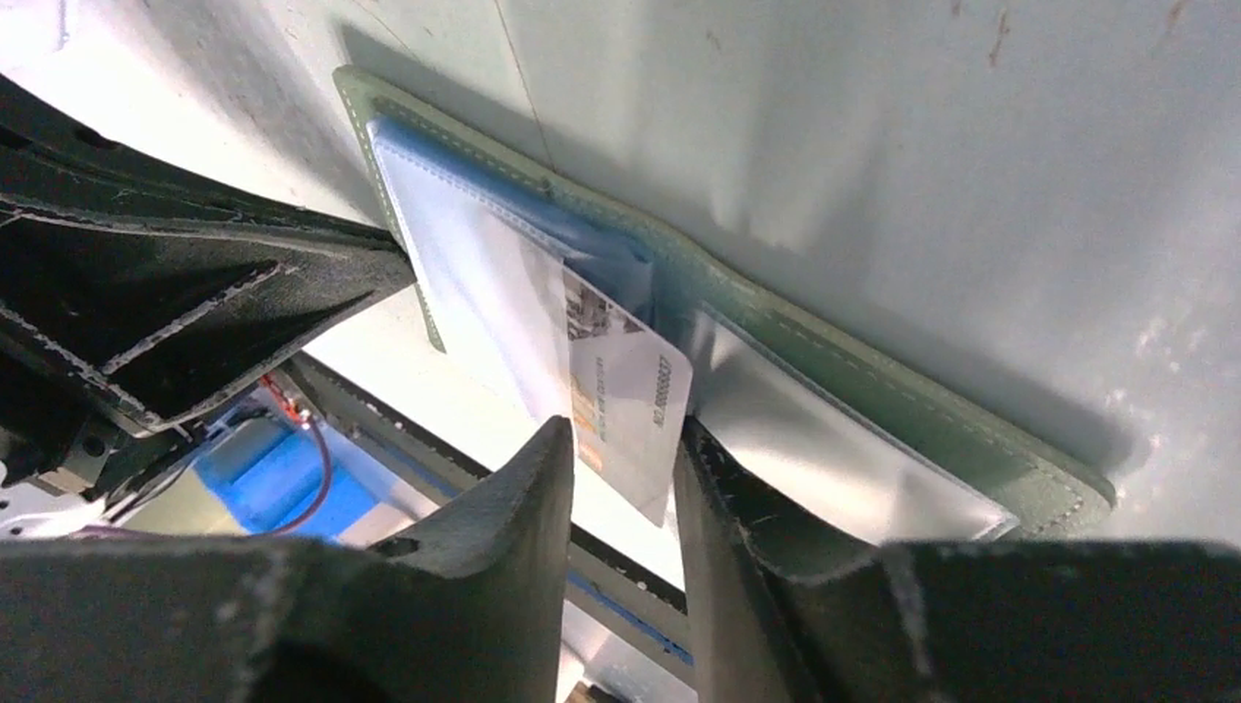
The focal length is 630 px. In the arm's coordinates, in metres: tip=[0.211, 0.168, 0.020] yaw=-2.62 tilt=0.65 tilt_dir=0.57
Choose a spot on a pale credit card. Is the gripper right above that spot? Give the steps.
Pale credit card: at (622, 388)
Spot straight below the gripper: (623, 426)
Error right in the picture: about 0.002 m
Error up in the picture: about 0.021 m
Picture right, in the arm's axes = (cos(yaw), sin(yaw)) = (cos(-2.62), sin(-2.62)) = (-0.867, -0.498)
Picture up, in the arm's axes = (-sin(yaw), cos(yaw)) = (0.498, -0.867)
Move = error right * picture right + error up * picture up = 0.002 * (-0.867, -0.498) + 0.021 * (0.498, -0.867) = (0.009, -0.019) m
Goal = tip + move = (0.211, 0.168) + (0.009, -0.019) = (0.220, 0.149) m
Distance to move = sqrt(0.009^2 + (-0.019)^2) = 0.021 m
Lined up (within 0.02 m)? 0.021 >= 0.02, so no
